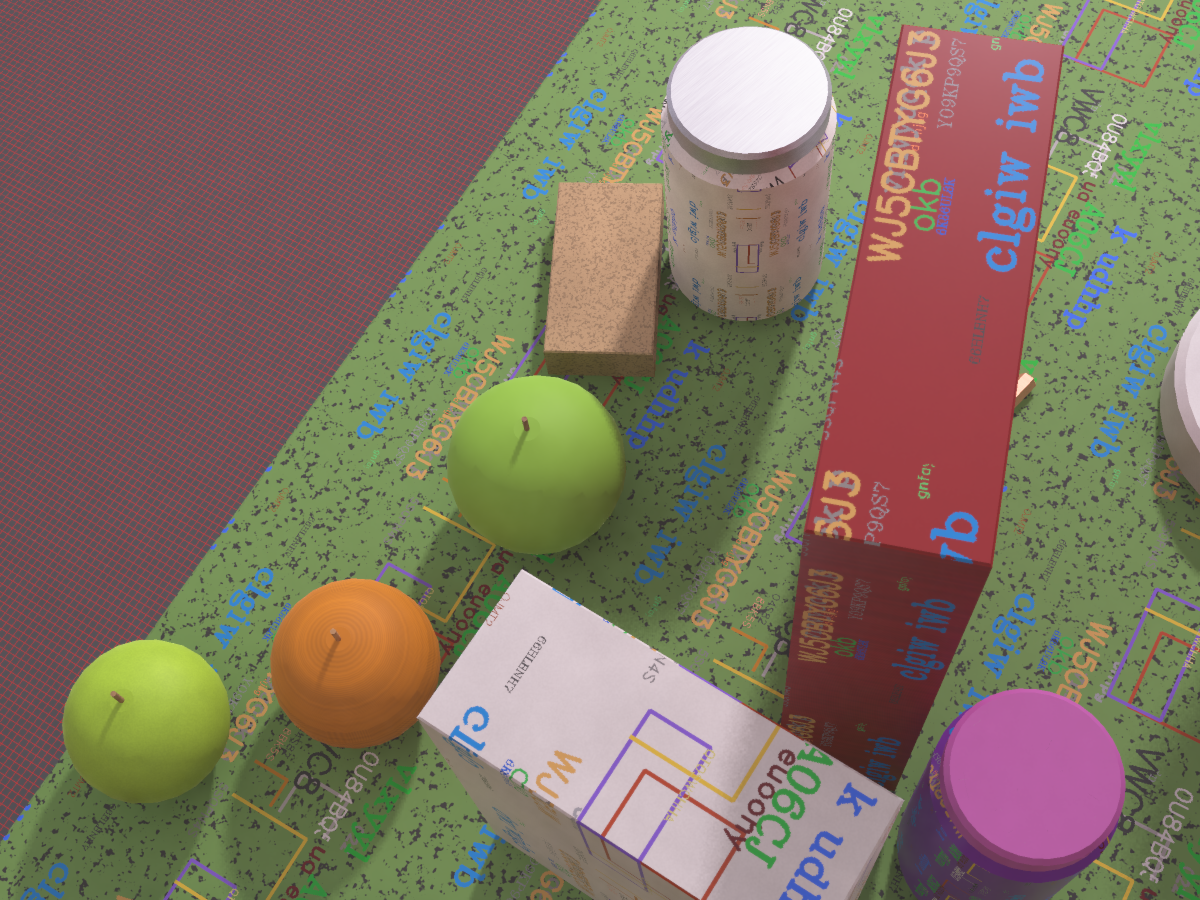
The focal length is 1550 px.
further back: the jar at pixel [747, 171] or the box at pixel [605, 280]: The box
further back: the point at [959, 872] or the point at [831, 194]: The point at [831, 194]
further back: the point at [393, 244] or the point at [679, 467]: The point at [393, 244]
